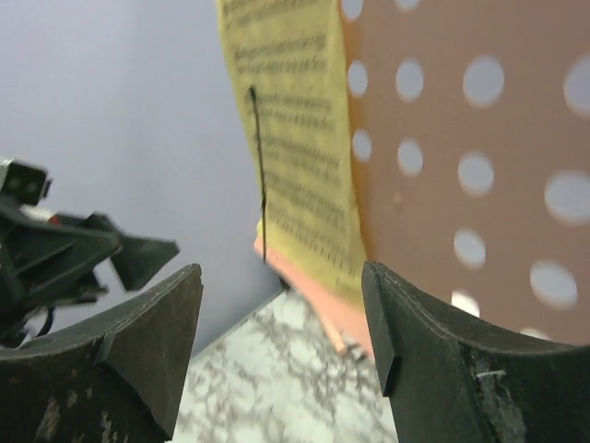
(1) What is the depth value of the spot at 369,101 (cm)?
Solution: Maybe 21.9 cm.
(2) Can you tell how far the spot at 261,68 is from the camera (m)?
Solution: Roughly 0.311 m from the viewpoint.
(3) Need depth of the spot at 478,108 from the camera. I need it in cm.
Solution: 16.2 cm.
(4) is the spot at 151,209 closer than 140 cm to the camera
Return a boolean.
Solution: True
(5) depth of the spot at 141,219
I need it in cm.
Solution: About 77.8 cm from the camera.
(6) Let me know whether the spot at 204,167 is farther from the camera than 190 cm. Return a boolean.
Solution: False
